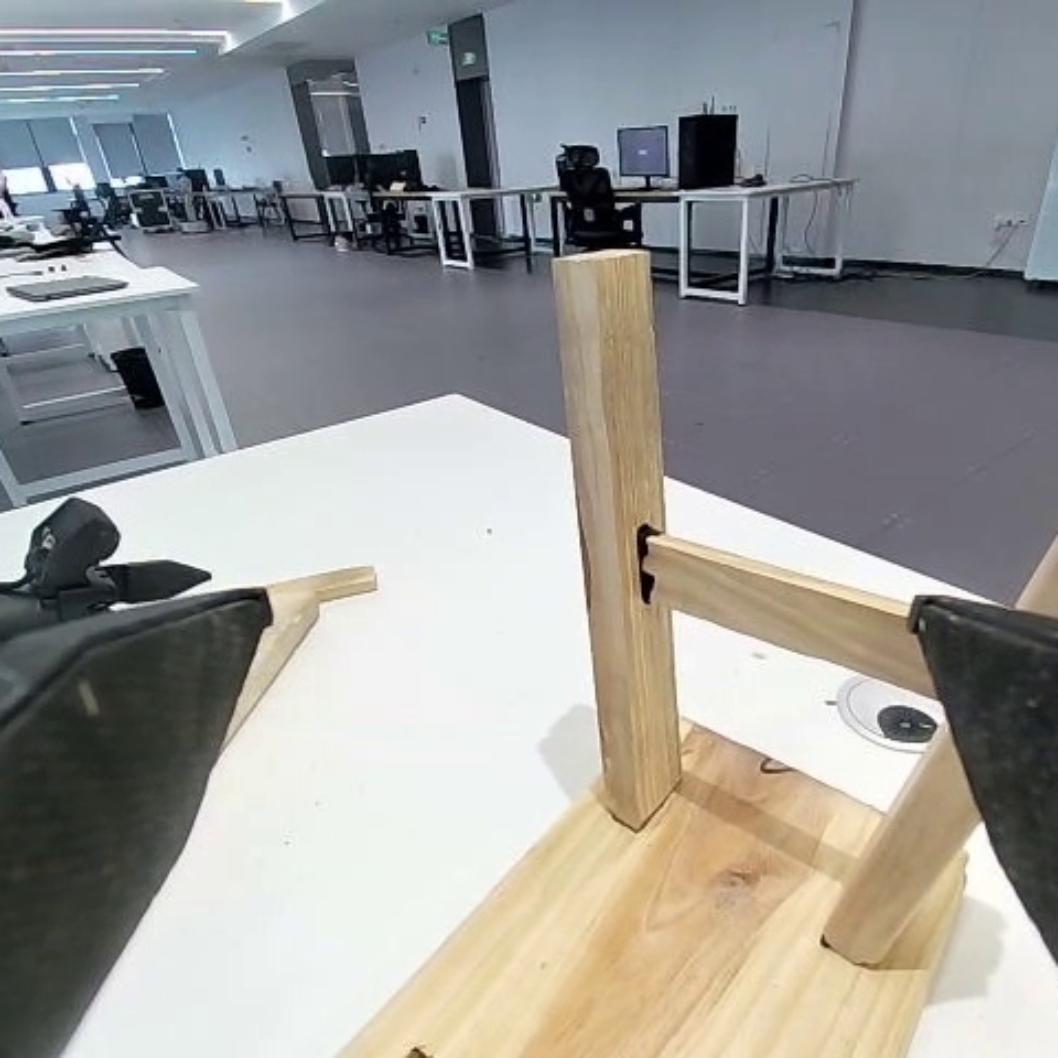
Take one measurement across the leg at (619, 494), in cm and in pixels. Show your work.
Real span ≈ 20.9 cm
Edges: (601, 255), (645, 821)
Span in pixels = √((645 − 601)² + (821 − 255)²) = 568 px
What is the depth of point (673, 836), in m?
0.27
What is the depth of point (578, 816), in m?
0.28
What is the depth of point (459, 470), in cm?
66.1
